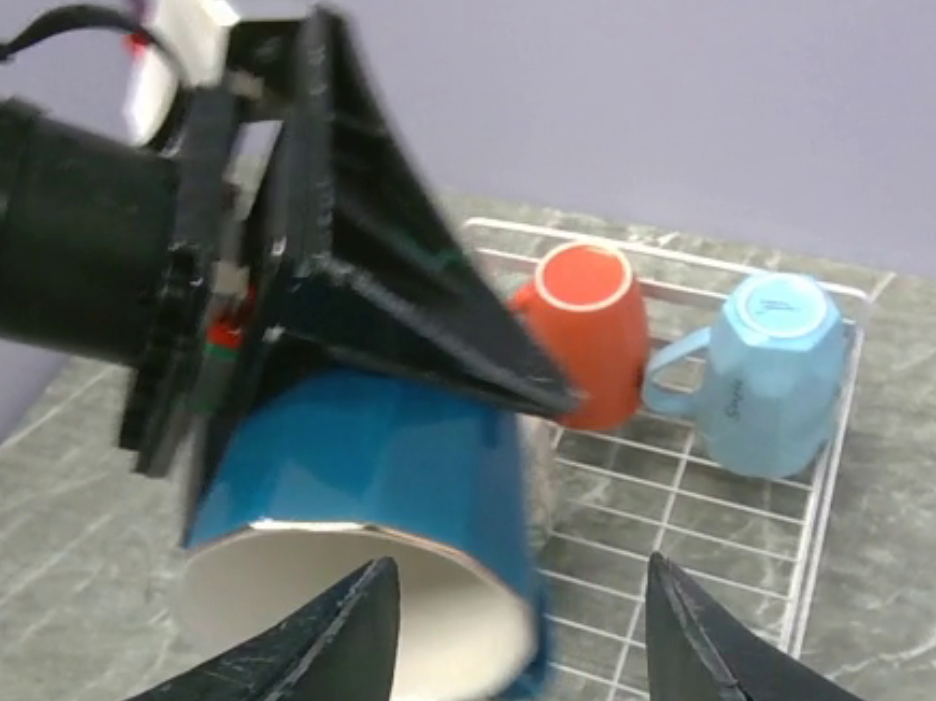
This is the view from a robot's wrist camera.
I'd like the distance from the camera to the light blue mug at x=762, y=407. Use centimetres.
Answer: It's 47.3 centimetres away.
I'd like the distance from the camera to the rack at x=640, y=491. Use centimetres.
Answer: It's 58.6 centimetres away.
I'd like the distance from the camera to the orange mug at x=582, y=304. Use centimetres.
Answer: It's 48.4 centimetres away.
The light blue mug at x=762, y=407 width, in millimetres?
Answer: Probably around 116 millimetres.
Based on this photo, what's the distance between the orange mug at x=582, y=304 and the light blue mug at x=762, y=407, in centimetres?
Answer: Best guess: 11.8 centimetres.
